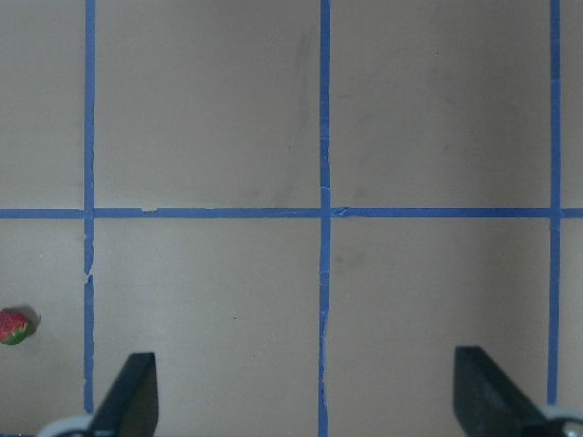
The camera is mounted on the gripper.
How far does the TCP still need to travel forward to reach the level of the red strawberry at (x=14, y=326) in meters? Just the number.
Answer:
0.313
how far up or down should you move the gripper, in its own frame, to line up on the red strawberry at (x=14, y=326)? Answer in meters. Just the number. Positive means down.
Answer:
0.117
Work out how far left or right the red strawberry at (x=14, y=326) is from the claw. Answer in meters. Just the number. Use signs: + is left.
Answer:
0.265
